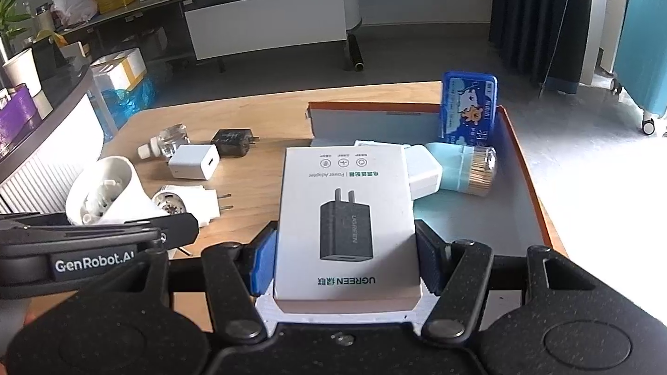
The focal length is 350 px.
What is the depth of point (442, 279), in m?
0.091
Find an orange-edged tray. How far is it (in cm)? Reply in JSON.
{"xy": [519, 191], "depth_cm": 27.7}
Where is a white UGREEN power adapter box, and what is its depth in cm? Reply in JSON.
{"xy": [347, 219], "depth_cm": 12.2}
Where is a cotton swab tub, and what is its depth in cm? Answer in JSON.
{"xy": [473, 170], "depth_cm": 29.3}
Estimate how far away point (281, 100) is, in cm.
50.6
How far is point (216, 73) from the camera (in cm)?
151.1
